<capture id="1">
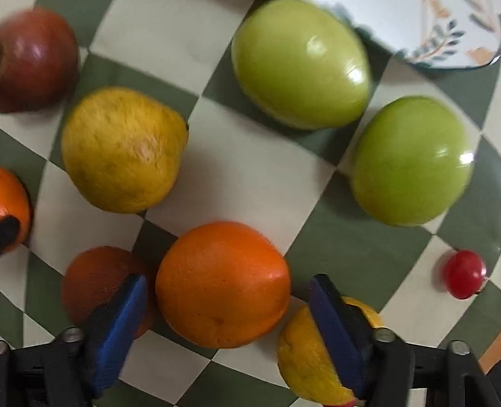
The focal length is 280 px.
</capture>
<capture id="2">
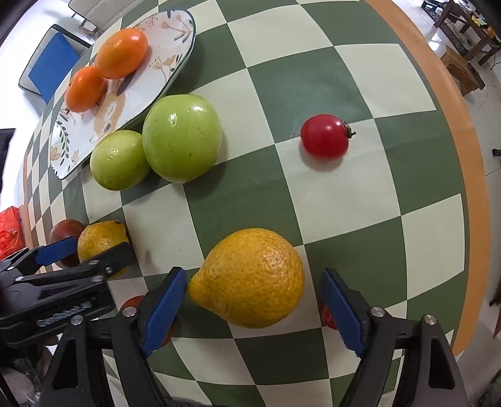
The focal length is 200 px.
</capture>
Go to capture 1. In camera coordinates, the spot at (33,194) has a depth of 0.150 meters.
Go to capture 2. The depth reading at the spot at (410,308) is 0.117 meters.
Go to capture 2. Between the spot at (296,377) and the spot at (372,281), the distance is 0.124 meters.
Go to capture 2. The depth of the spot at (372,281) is 0.127 meters.
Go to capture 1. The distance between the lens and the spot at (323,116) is 0.099 meters.
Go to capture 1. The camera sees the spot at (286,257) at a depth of 0.149 meters.
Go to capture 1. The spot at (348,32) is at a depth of 0.087 meters.
